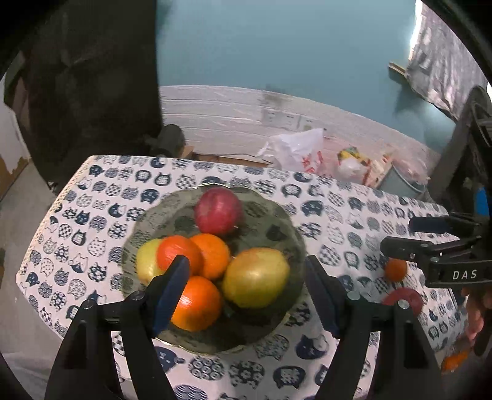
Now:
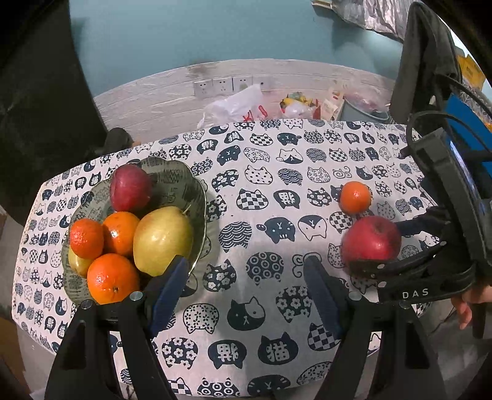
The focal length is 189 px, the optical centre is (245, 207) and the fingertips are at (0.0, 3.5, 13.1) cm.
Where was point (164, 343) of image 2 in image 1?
[232, 365]
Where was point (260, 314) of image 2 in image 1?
[325, 348]
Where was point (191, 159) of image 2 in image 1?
[275, 199]
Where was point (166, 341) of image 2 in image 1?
[234, 363]
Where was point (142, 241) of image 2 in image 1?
[247, 278]
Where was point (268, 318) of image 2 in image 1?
[330, 351]
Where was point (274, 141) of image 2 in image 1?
[345, 203]
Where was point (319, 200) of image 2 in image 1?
[371, 265]
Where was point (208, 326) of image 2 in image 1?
[277, 353]
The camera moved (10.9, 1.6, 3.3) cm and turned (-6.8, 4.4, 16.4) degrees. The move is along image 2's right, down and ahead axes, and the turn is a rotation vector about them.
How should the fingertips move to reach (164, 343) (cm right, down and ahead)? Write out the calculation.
Same point in image 1: (232, 365)
Lens distortion: too large to triangulate
Depth by eye ~ 15.2 cm
Right of the camera ~ -8.7 cm
Down from the camera ~ 14.7 cm
From the fingertips = (right, down, depth) - fingertips = (-8.7, 14.7, 15.2) - (0.0, 3.5, 13.1) = (-8.7, 11.2, 2.1) cm
Would closing now pinch that exact spot? no
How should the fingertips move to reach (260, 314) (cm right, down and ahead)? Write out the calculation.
Same point in image 1: (325, 348)
Lens distortion: too large to triangulate
Depth by eye ~ 16.1 cm
Right of the camera ~ 1.5 cm
Down from the camera ~ 10.2 cm
From the fingertips = (right, down, depth) - fingertips = (1.5, 10.2, 16.1) - (0.0, 3.5, 13.1) = (1.5, 6.7, 3.0) cm
Would closing now pinch that exact spot? no
